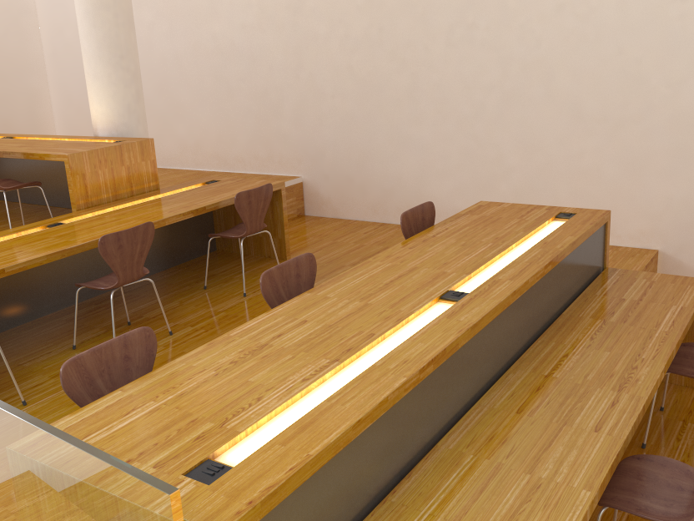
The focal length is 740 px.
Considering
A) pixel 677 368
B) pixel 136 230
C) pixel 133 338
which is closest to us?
pixel 133 338

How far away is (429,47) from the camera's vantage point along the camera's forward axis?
5.93 m

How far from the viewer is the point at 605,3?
203 inches

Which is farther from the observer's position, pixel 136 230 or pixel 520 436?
pixel 136 230

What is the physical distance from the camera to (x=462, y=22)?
5733 millimetres

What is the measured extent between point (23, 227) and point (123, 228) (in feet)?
2.28

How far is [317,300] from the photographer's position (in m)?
2.95

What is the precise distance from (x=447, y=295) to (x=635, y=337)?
90 cm

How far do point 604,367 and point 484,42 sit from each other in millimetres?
3437

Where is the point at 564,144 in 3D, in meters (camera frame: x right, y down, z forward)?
(1.62, -0.86, 5.57)

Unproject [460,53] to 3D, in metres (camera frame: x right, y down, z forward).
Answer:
(0.89, -1.62, 5.81)

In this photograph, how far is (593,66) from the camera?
530 centimetres

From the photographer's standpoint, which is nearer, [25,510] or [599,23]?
[25,510]

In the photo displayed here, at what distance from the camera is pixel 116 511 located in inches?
62.4

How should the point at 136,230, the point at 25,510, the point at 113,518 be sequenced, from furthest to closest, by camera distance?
1. the point at 136,230
2. the point at 25,510
3. the point at 113,518

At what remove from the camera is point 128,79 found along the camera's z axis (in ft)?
18.6

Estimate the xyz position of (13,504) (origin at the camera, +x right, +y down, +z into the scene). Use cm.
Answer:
(-88, 64, 192)

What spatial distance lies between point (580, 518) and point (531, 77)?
163 inches

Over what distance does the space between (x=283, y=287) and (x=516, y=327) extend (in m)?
0.99

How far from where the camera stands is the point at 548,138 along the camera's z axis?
18.4 ft

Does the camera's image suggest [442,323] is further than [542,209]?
No

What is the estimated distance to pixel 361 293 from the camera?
3.01 m

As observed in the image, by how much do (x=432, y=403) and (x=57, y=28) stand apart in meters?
7.55
